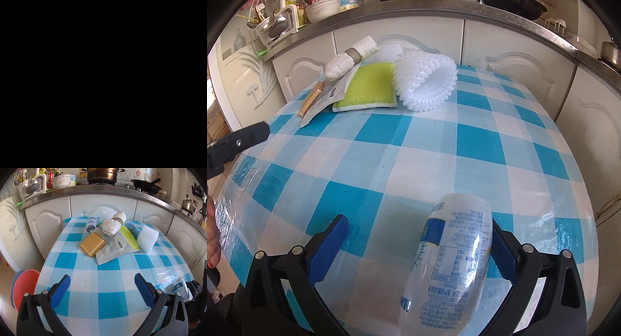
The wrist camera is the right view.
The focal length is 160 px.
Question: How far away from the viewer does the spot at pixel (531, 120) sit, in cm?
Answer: Roughly 21.4 cm.

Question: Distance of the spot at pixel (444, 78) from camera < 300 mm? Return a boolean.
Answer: True

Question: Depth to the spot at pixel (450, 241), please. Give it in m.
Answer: Somewhere near 0.072 m.

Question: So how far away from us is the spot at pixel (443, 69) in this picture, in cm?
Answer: It's roughly 16.4 cm from the lens.

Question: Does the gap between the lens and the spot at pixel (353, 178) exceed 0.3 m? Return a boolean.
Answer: False

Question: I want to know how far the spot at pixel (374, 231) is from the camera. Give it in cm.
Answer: It's 11.0 cm away.

